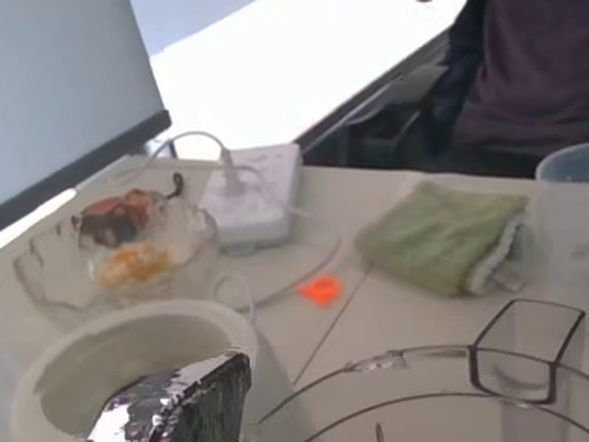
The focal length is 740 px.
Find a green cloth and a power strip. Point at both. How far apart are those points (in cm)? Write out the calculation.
Green cloth: at (437, 235), depth ≈ 62.4 cm
Power strip: at (250, 221), depth ≈ 67.4 cm
Gap across the image ≈ 16.8 cm
Depth gap = 67.4 - 62.4 = 5.0 cm
Straight-line distance = √(gap across the image² + depth gap²) = √(16.8² + 5.0²) = 17.5 cm
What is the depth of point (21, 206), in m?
0.909
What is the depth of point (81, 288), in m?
0.635
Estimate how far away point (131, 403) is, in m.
0.079
